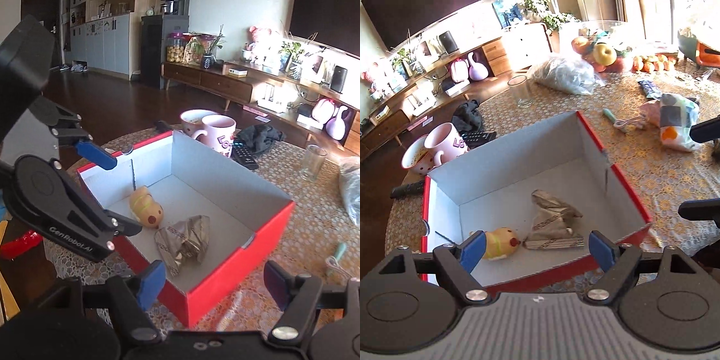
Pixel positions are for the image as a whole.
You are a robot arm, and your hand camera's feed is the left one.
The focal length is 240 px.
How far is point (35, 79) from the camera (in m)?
0.07
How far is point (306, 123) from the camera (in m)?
1.69
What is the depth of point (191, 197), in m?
0.47
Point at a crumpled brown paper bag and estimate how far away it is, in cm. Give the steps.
Pixel: (185, 240)
Edges: (160, 254), (209, 236)
Apparent span = √((209 - 160)² + (254 - 236)²) = 52 px
True span ≈ 8.1 cm
Distance from the camera = focal length × true span / apparent span = 240 × 8.1 / 52 = 37.4 cm
